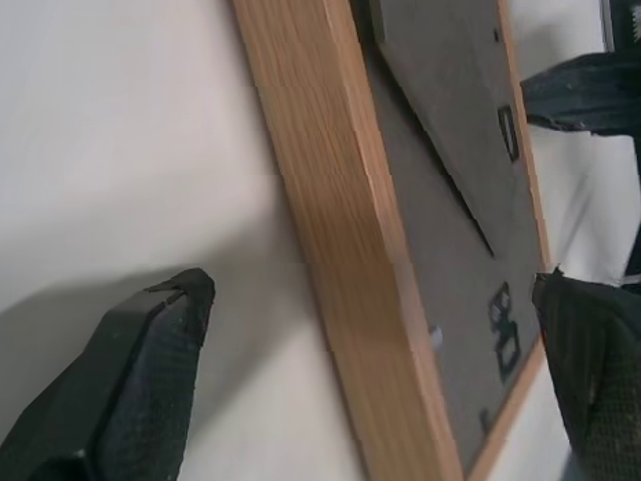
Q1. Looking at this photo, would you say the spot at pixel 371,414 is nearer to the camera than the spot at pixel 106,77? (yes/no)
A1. no

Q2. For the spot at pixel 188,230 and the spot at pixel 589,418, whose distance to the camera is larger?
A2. the spot at pixel 188,230

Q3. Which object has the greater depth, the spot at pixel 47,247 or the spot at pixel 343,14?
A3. the spot at pixel 343,14

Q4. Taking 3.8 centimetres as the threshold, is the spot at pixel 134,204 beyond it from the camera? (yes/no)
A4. yes

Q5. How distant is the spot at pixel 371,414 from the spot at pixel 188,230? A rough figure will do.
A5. 6 centimetres

